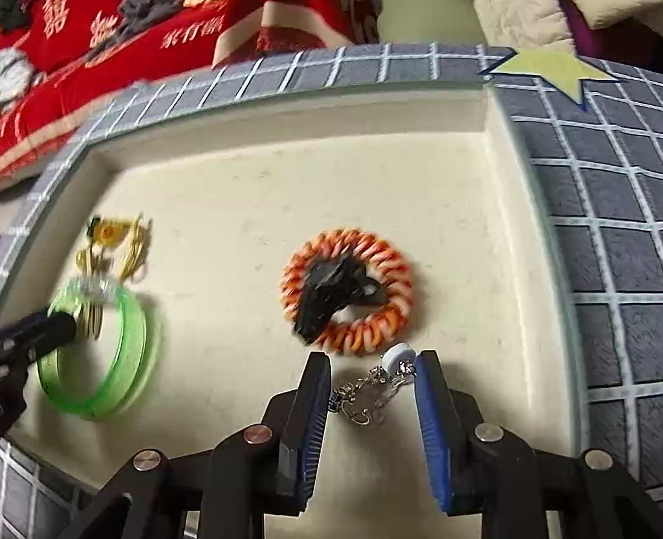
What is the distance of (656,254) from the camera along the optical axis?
5.14 inches

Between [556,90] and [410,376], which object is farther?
[556,90]

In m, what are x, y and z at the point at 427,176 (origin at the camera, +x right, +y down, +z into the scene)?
(0.049, -0.049, 0.185)

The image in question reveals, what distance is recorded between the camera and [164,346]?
0.159 m

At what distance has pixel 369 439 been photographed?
4.75 inches

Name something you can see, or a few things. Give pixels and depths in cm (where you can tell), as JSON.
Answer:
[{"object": "tray", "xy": [501, 148], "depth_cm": 16.2}, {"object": "bangle", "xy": [134, 342]}, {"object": "white bead", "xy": [397, 357], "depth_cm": 12.5}]

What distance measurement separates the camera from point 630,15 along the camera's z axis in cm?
26.5

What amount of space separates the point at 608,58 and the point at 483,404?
0.518 m

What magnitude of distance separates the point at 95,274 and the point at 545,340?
229mm

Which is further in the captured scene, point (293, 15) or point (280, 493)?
point (293, 15)

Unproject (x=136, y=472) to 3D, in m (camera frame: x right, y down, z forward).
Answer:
(-0.043, 0.043, 0.063)

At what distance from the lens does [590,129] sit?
18.6 cm

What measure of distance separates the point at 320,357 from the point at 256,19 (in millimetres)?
815

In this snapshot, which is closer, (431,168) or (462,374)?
(462,374)

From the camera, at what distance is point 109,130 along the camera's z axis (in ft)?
1.044

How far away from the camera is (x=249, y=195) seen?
203 mm

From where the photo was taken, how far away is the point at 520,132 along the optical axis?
0.633 feet

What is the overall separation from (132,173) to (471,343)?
25.9 centimetres
